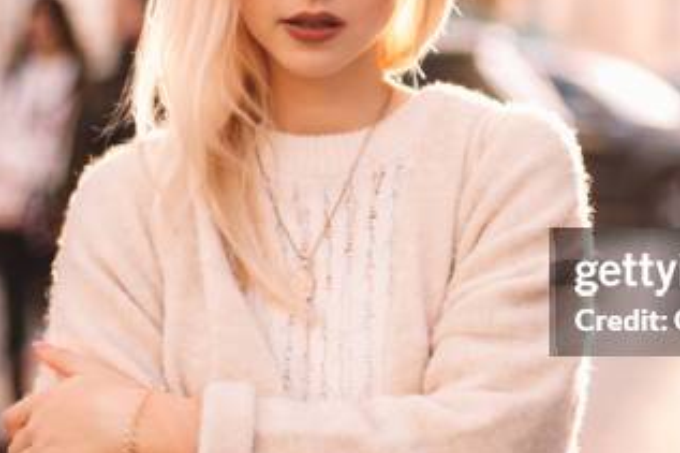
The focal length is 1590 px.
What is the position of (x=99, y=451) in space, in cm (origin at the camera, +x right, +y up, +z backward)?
(-24, -23, -165)

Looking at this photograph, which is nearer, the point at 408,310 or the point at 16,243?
the point at 408,310

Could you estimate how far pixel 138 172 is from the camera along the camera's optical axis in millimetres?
1776

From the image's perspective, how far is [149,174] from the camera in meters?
1.77

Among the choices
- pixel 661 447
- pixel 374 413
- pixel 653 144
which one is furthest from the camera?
pixel 653 144

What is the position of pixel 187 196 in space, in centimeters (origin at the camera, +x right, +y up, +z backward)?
(-17, 3, -175)

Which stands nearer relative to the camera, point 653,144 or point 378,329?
point 378,329

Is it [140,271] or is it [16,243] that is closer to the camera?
[140,271]

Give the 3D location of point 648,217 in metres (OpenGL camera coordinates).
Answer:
(2.63, 0.07, -13.43)

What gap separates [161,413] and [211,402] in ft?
0.20

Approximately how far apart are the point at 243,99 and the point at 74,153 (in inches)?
154

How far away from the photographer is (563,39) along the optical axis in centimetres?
3004

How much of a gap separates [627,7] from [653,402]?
27.7m

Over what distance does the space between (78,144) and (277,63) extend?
3923mm

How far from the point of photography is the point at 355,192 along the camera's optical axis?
1.76 metres

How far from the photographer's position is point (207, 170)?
1734 mm

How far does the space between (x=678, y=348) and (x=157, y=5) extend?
845mm

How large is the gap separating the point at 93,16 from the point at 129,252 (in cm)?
1964

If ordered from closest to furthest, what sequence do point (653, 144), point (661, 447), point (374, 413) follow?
point (374, 413)
point (661, 447)
point (653, 144)

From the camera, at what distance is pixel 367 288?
174cm

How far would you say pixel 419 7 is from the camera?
5.95 ft

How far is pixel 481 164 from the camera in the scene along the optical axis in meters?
1.71

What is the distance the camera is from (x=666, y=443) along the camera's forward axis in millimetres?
5988
